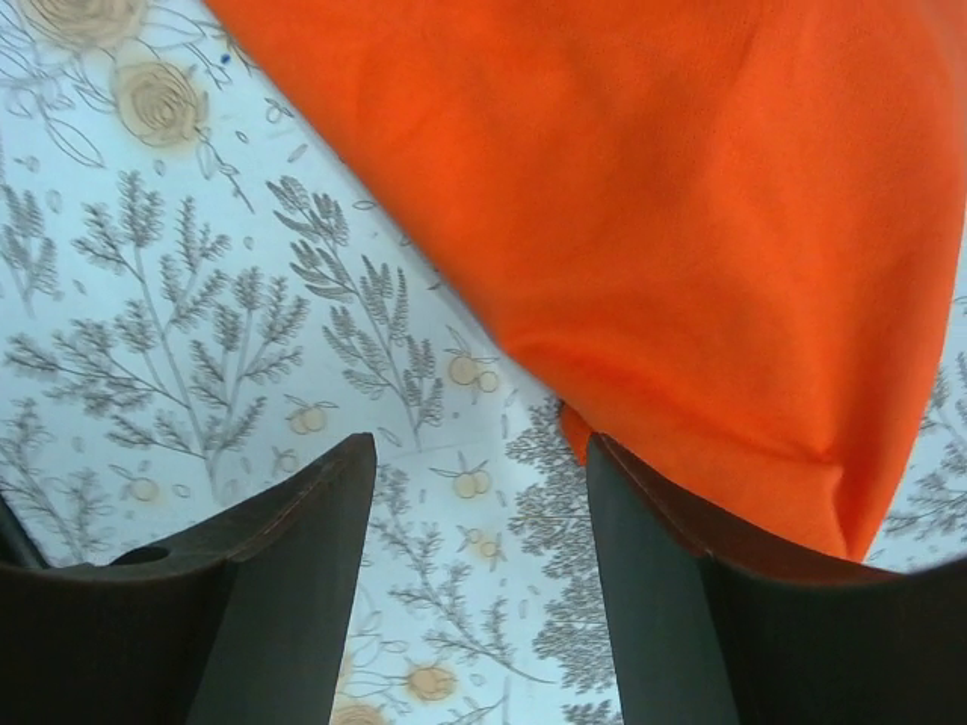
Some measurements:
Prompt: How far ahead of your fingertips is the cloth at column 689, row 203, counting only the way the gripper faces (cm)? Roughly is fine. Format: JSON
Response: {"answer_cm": 9}

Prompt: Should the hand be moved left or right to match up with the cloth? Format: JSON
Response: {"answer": "right"}

